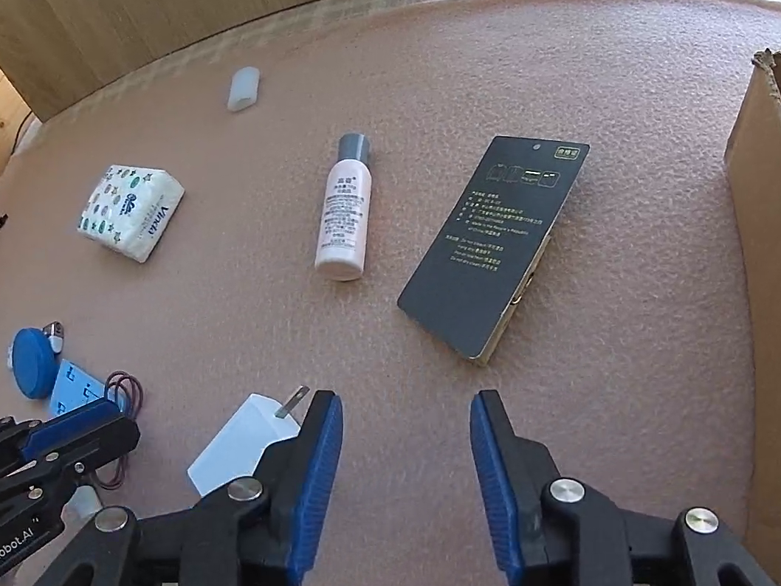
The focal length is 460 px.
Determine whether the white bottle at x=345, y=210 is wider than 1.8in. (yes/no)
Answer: no
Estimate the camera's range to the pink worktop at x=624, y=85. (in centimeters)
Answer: Somewhere near 19.3cm.
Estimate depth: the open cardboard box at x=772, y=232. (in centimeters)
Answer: About 11.3cm from the camera.
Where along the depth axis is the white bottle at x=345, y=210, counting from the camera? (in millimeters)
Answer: About 190mm from the camera.
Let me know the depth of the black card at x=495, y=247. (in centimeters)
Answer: I'd estimate 16.9cm.
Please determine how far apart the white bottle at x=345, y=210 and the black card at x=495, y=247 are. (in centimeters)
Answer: ~6.5cm
